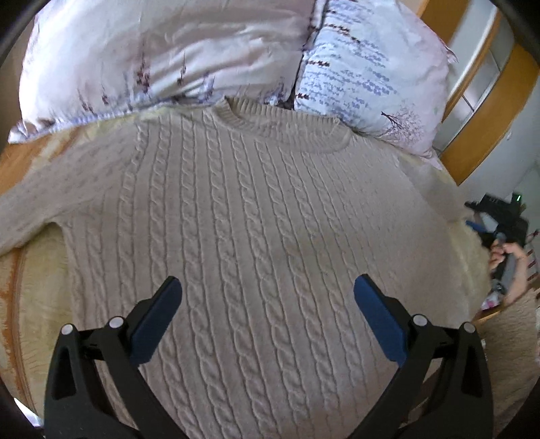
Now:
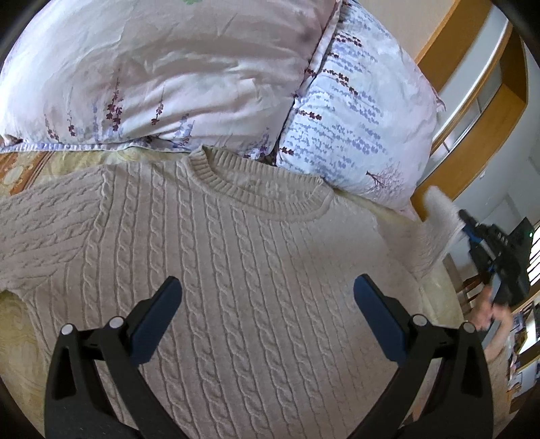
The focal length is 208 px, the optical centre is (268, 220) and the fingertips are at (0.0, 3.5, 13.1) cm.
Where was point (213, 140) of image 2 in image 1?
[234, 90]
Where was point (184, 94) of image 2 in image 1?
[203, 56]
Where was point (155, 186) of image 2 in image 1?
[185, 129]
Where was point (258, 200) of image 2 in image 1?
[279, 135]
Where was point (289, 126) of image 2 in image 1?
[301, 75]
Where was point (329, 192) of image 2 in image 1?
[347, 131]
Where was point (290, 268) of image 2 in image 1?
[312, 188]
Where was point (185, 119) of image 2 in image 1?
[206, 75]
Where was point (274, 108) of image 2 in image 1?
[285, 60]
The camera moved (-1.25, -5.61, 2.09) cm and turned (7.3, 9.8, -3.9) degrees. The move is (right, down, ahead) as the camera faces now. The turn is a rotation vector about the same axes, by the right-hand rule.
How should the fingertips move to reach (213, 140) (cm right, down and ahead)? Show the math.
Same point in image 1: (234, 90)
Lens distortion: too large to triangulate
Depth ≈ 23.8 cm
Right of the camera ≈ -6.8 cm
Down from the camera ≈ -10.0 cm
From the fingertips = (right, down, depth) − fingertips = (-6.8, -10.0, 23.8) − (0.0, 3.5, 13.1) = (-6.8, -13.5, 10.7) cm
Would the fingertips close on that exact spot? no
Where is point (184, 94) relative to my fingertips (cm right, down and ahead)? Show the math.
Same point in image 1: (203, 56)
Lens distortion: too large to triangulate
Depth ≈ 19.1 cm
Right of the camera ≈ -9.6 cm
Down from the camera ≈ -14.4 cm
From the fingertips = (right, down, depth) − fingertips = (-9.6, -14.4, 19.1) − (0.0, 3.5, 13.1) = (-9.6, -17.9, 6.0) cm
Would the fingertips close on that exact spot? no
